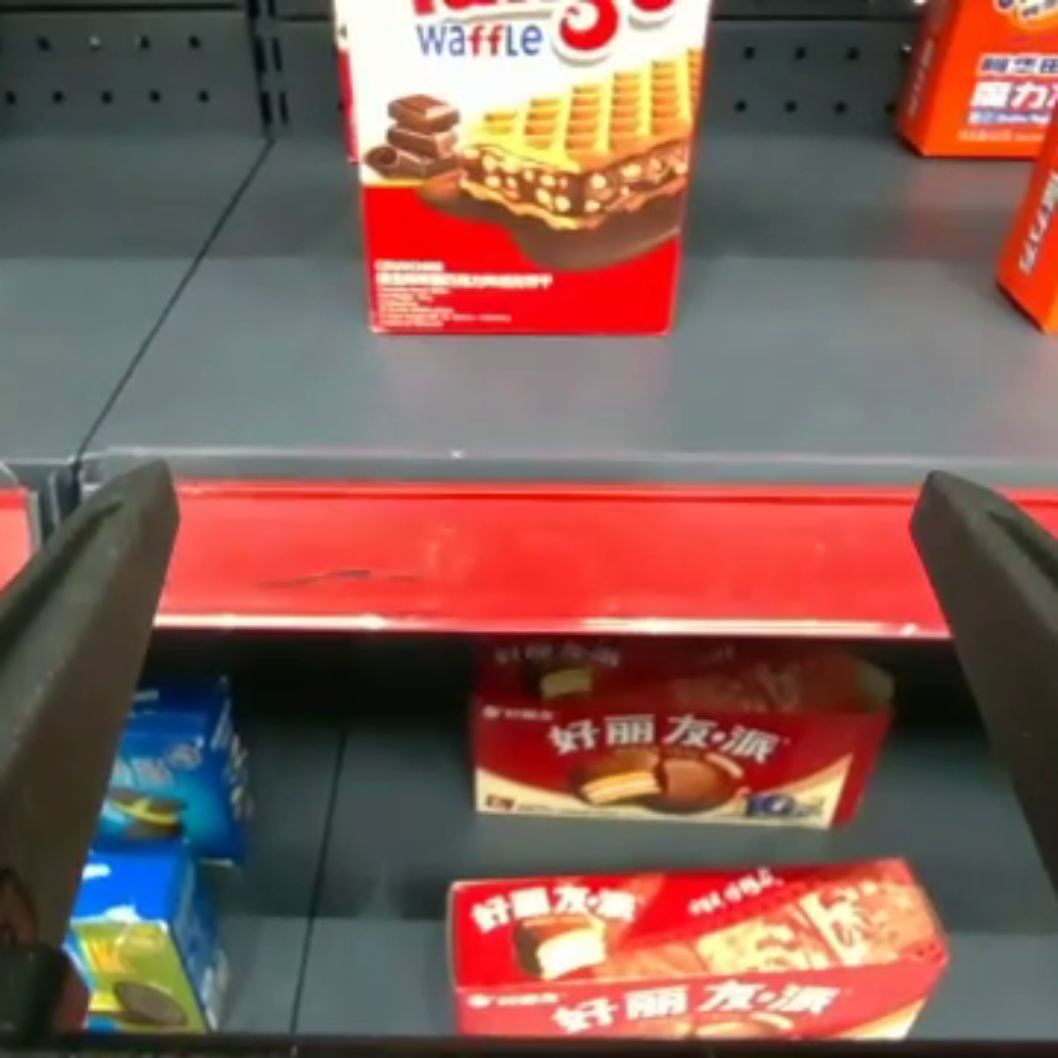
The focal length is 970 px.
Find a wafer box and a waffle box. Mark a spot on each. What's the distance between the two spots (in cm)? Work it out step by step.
Wafer box: at (765, 953), depth ≈ 46.0 cm
Waffle box: at (524, 98), depth ≈ 27.0 cm
Gap across the image ≈ 34.6 cm
Depth gap = 46.0 - 27.0 = 19.0 cm
Distance = sqrt(gap across the image^2 + depth gap^2) = sqrt(34.6^2 + 19.0^2) = 39.5 cm
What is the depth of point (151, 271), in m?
0.353
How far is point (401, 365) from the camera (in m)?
0.297
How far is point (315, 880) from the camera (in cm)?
61.2
